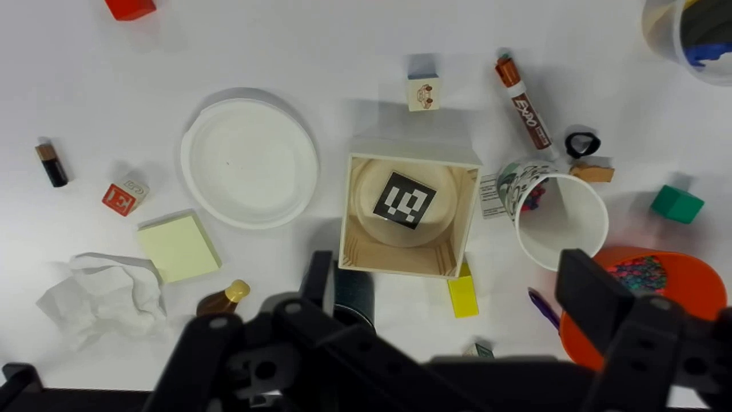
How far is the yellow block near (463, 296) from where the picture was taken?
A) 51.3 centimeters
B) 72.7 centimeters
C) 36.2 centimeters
A)
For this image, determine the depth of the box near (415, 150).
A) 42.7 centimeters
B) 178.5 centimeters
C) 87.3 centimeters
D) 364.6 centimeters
A)
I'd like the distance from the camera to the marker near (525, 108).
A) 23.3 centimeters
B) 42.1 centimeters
B)
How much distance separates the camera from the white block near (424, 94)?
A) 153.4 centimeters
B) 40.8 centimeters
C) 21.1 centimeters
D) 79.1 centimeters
B)
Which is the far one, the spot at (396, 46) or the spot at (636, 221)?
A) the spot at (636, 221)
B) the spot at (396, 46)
A)
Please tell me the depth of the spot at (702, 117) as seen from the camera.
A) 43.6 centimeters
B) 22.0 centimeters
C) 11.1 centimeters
A)
